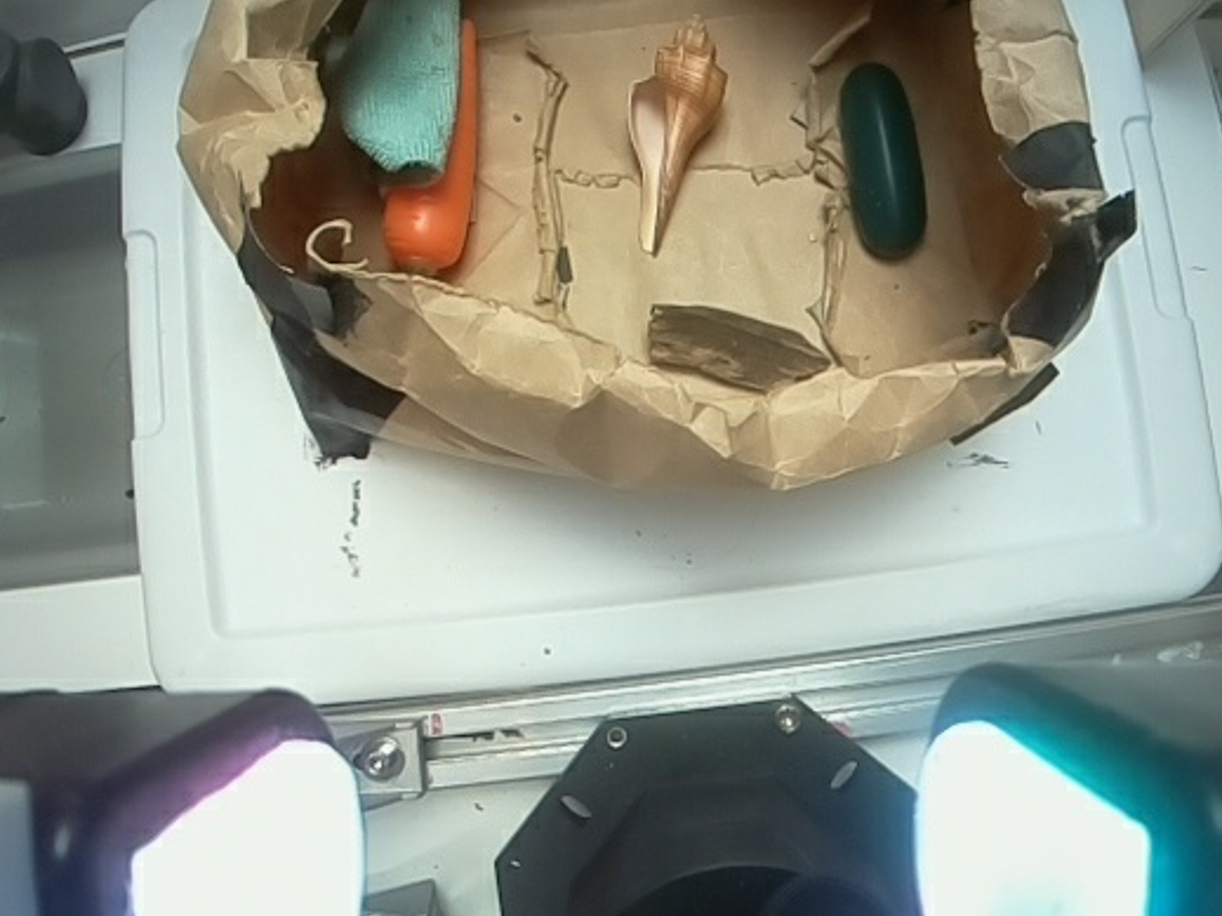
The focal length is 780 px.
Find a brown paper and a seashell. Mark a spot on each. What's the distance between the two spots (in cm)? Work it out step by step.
Brown paper: at (519, 368), depth: about 17.9 cm
Seashell: at (676, 104), depth: about 28.1 cm
Offset in the image plane: about 11.8 cm
Depth offset = 28.1 - 17.9 = 10.2 cm
Straight-line distance = sqrt(offset in the image plane^2 + depth offset^2) = sqrt(11.8^2 + 10.2^2) = 15.6 cm
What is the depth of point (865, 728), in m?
0.283
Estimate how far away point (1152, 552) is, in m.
0.285
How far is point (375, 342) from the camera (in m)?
0.186
